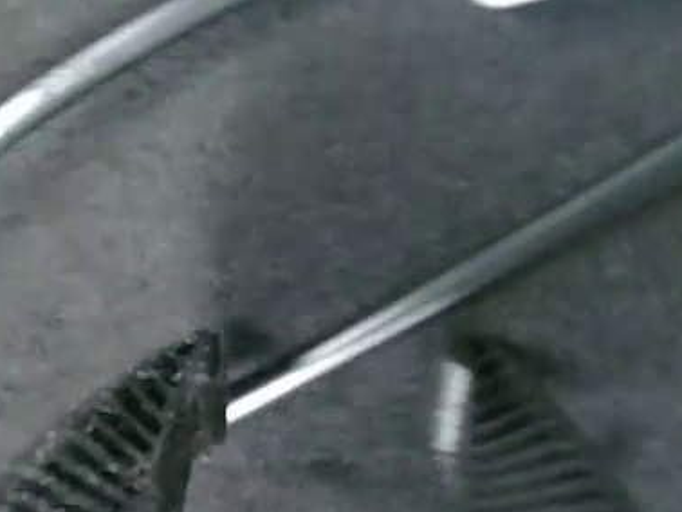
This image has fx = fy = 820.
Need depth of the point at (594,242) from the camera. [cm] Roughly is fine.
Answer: ~11cm.
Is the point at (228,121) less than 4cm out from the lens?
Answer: No.
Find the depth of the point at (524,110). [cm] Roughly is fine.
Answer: ~10cm.
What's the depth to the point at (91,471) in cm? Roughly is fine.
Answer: ~10cm.
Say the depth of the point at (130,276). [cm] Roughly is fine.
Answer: ~11cm.
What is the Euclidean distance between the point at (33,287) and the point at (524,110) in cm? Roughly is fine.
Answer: ~7cm.
